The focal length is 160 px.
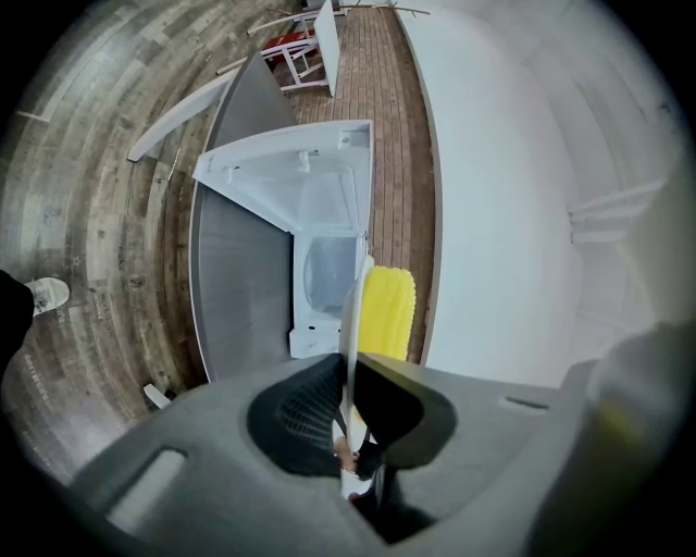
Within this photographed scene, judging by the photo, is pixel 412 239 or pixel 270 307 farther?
pixel 412 239

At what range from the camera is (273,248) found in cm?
42.9

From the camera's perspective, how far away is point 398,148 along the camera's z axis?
873 mm

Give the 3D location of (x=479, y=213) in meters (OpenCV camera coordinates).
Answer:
(0.742, -0.359, 0.753)

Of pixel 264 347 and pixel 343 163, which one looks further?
pixel 264 347

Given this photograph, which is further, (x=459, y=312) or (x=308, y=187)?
(x=459, y=312)

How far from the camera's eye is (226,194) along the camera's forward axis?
0.221 metres

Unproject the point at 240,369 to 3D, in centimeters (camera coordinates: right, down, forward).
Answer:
(-24.0, 20.7, 30.0)

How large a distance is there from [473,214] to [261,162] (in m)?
1.027

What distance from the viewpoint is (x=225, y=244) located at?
26.1 cm

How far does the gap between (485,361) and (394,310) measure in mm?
1242

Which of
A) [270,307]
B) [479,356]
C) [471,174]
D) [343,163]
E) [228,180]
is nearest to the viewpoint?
[343,163]

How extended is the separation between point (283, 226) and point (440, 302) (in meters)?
0.845

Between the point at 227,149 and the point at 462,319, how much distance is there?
113.0cm

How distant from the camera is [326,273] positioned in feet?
1.801

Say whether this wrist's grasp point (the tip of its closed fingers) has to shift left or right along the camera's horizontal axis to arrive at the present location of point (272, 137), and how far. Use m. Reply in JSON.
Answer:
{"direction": "left", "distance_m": 0.089}

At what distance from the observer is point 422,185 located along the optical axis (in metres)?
0.885

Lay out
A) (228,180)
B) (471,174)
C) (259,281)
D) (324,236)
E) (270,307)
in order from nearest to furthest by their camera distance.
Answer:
1. (228,180)
2. (259,281)
3. (270,307)
4. (324,236)
5. (471,174)

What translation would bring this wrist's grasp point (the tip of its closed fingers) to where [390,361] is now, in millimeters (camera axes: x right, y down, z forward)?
(18, -3, -20)

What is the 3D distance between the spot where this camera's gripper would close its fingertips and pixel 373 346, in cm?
2.4

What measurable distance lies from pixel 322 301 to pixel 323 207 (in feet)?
1.166

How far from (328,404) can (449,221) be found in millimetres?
965

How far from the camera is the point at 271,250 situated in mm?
421

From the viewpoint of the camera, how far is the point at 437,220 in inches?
32.72

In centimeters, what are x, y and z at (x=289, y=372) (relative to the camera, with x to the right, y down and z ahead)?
(-3.1, 5.0, 7.7)

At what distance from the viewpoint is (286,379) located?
7.0 cm

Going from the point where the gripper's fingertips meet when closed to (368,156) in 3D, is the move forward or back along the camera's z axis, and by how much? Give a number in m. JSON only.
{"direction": "forward", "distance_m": 0.037}
